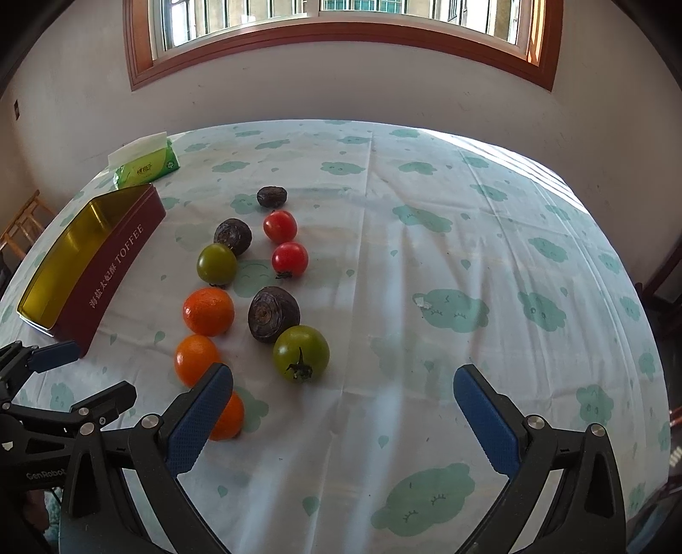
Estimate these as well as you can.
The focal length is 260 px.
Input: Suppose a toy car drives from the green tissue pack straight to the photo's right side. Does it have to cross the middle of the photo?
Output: yes
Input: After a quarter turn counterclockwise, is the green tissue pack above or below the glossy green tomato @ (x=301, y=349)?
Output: below
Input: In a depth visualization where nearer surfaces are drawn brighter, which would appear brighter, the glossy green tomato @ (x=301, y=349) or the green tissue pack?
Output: the glossy green tomato
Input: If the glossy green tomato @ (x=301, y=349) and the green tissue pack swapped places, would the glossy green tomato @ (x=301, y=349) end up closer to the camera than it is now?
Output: no
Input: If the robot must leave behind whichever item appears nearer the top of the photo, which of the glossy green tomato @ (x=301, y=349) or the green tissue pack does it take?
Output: the glossy green tomato
